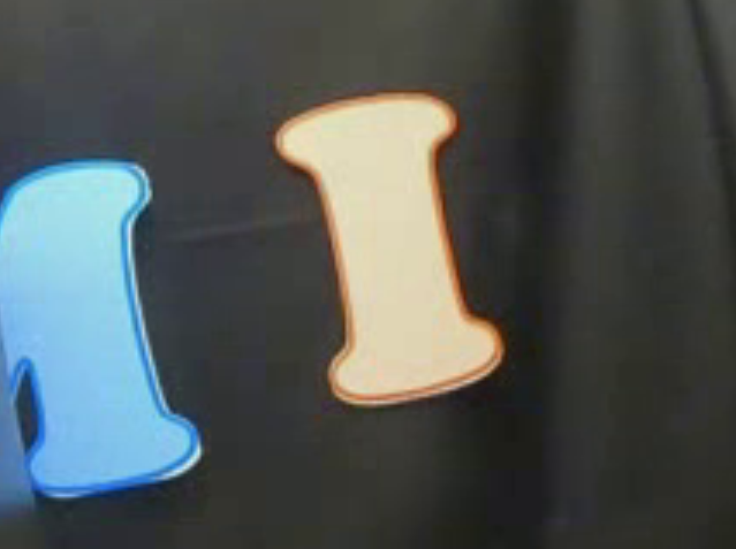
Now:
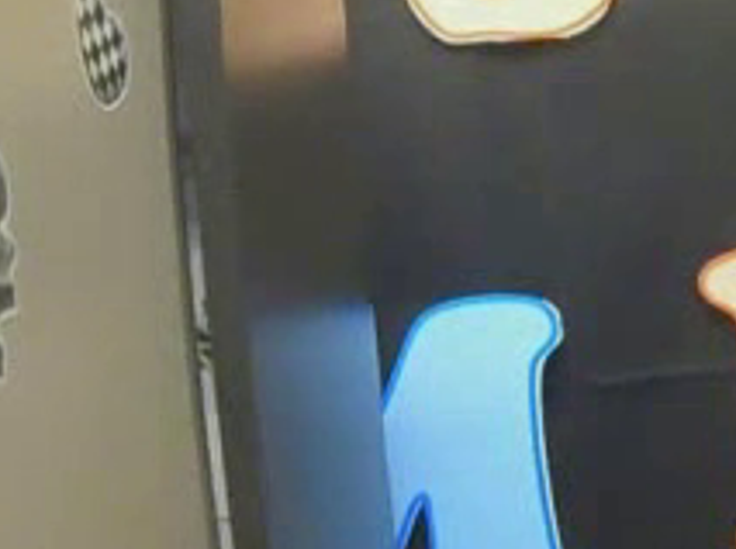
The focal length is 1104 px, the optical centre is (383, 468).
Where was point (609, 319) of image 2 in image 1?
[192, 181]
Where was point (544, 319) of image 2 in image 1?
[133, 182]
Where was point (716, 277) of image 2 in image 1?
[293, 138]
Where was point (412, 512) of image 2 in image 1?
[20, 375]
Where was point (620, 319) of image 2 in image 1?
[202, 180]
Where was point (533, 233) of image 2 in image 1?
[120, 104]
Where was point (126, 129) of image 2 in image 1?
out of view
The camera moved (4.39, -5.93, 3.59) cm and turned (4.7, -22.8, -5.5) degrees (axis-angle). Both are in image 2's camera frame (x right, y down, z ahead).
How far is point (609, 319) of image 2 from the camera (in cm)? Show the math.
In image 1: (192, 181)
Lens distortion: too large to triangulate
Depth by eye: about 89.5 cm
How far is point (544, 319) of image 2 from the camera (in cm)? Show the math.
In image 1: (133, 182)
Lens distortion: too large to triangulate
Depth by eye: about 89.4 cm
